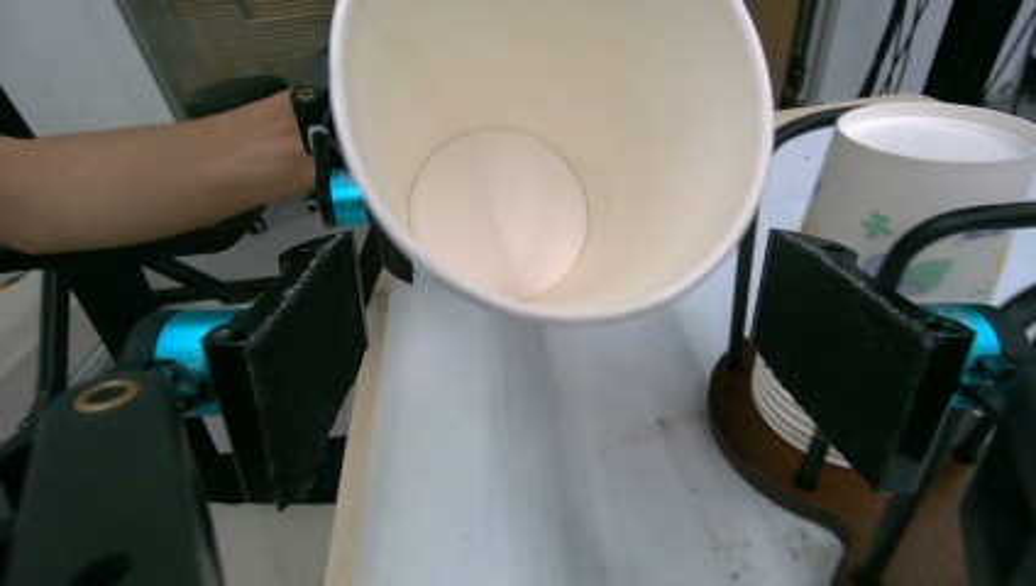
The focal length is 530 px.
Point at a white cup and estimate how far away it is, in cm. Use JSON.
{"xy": [555, 128], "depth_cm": 14.2}
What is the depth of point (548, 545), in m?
0.209
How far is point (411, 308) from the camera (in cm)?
34.3
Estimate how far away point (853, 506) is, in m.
0.195
